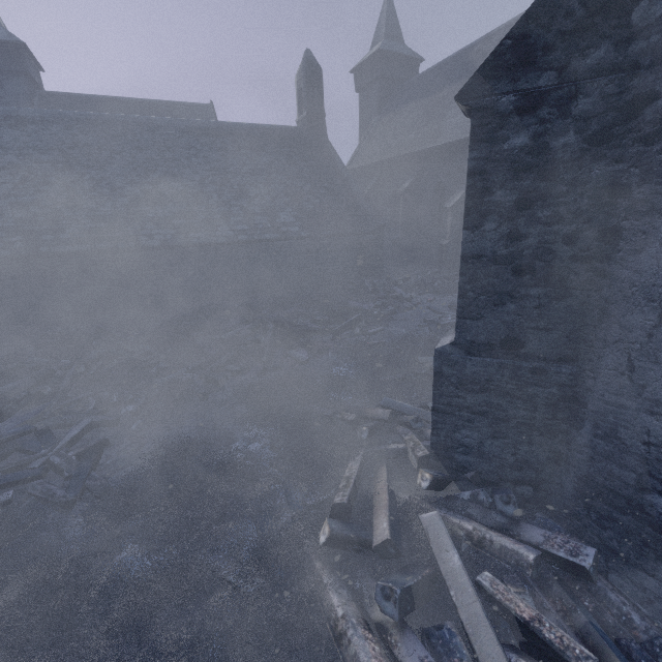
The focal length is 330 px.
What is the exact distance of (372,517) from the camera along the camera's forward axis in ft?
12.5

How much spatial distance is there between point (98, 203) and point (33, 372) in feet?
30.2

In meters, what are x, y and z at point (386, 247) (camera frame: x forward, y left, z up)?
(24.75, -4.14, 6.23)

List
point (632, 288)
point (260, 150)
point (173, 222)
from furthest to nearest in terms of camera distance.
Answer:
point (260, 150) → point (173, 222) → point (632, 288)

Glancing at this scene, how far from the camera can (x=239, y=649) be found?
2873 millimetres

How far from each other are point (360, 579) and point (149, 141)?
20.5 meters

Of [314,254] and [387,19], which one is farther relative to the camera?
[387,19]

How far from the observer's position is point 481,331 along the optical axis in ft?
11.8

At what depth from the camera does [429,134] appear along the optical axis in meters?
19.5

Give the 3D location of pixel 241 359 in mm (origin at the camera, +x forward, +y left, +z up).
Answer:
(9039, 2443, -777)

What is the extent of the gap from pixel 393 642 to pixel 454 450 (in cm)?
208

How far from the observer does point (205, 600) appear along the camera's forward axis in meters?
3.27

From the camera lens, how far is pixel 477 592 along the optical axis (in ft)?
10.5

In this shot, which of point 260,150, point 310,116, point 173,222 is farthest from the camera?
point 310,116

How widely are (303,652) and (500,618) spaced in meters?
1.88

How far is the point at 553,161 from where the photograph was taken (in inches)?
114

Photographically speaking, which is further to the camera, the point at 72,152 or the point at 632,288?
the point at 72,152

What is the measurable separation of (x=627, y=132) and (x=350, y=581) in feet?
15.4

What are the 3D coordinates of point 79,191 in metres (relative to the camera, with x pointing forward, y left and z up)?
(14.04, 10.68, 5.90)

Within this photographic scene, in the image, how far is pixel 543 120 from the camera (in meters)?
2.84

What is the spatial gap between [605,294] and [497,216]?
3.87 feet

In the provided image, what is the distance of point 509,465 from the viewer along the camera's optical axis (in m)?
3.91

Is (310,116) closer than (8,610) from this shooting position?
No
